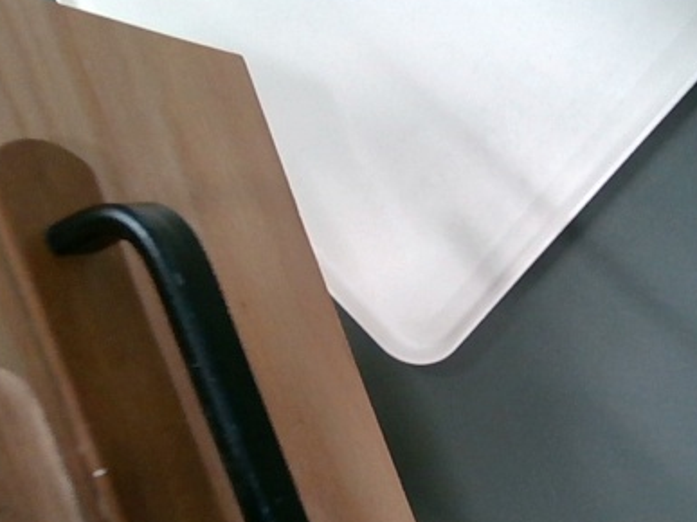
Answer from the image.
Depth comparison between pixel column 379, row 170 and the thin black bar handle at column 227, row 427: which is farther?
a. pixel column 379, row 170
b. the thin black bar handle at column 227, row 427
a. pixel column 379, row 170
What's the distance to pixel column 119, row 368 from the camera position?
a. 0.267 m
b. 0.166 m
b. 0.166 m
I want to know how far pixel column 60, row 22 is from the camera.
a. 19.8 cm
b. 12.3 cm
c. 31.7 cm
a. 19.8 cm
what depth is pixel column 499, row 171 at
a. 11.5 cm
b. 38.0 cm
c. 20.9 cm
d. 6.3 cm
b. 38.0 cm
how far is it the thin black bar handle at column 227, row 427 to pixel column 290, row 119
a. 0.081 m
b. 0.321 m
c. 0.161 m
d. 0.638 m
b. 0.321 m
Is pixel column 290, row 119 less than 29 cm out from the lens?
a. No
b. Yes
a. No
